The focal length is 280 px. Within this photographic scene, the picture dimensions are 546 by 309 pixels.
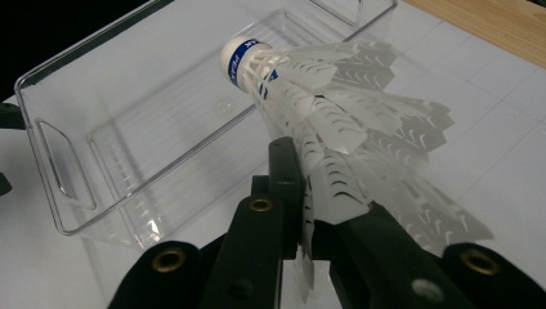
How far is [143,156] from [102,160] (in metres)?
0.04

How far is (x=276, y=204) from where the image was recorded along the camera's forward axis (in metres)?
0.07

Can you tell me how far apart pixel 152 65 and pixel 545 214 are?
1.226 ft

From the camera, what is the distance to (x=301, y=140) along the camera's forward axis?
0.326 ft

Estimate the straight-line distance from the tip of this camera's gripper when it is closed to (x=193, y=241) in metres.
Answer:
0.14

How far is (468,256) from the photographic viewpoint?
5.7cm

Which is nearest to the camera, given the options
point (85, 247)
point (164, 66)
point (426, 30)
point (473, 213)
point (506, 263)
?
point (506, 263)

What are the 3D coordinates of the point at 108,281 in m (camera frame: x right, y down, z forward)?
(-0.126, 0.098, 0.213)

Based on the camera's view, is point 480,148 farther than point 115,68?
No

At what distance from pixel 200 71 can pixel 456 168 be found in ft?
0.83

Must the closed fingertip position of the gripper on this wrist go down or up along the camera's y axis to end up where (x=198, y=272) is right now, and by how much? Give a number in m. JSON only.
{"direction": "down", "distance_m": 0.017}

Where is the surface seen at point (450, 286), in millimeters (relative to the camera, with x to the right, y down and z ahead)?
(31, 23, 48)

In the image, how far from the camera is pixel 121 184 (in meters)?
0.25

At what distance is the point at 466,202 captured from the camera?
0.20m

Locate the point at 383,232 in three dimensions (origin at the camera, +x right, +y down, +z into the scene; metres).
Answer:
(0.024, 0.017, 0.062)

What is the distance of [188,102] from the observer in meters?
0.28

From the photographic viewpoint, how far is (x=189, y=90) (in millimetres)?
290

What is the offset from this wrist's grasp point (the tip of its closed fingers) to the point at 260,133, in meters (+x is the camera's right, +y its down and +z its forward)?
(-0.019, -0.025, 0.139)

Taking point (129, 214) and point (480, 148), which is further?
point (129, 214)

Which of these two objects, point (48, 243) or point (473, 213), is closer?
point (473, 213)

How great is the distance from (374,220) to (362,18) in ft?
0.95

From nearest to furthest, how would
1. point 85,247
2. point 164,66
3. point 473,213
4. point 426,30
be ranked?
point 473,213 → point 85,247 → point 426,30 → point 164,66

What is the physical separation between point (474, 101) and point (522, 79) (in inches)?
1.79

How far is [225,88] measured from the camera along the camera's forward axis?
28.3 centimetres

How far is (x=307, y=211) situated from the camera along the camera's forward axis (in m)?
0.08

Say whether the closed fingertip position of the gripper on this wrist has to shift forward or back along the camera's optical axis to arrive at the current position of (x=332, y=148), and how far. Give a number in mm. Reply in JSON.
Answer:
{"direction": "back", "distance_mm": 20}

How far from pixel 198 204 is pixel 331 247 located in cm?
17.5
